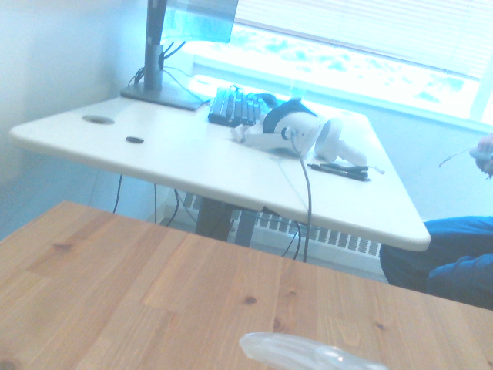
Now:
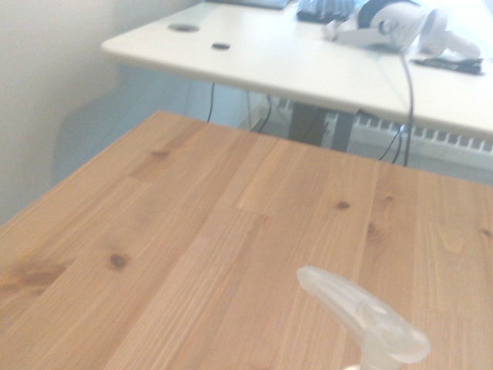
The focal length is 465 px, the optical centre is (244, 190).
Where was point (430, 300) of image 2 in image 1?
out of view
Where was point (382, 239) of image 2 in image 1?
[287, 334]
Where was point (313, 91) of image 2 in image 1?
[222, 188]
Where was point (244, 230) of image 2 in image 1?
[151, 328]
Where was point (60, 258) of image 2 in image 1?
out of view
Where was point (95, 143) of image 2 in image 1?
out of view
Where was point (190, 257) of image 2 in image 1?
[91, 359]
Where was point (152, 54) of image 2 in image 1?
[61, 144]
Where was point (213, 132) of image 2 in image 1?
[122, 225]
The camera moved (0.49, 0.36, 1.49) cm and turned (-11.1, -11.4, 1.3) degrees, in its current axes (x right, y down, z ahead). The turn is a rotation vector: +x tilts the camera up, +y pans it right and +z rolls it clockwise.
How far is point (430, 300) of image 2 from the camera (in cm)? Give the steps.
Match in image 1: out of view, so can't triangulate
Estimated depth ≈ 40.6 cm
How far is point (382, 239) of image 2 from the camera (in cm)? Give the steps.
Match in image 1: (287, 334)
Lens distortion: small
Without the rotation = (287, 334) rotated by (11.1, 11.4, -1.3) degrees = (382, 241)
Disparity in y = 241 − 239 = 2 px, too small to triangulate
Estimated depth ≈ 47.0 cm
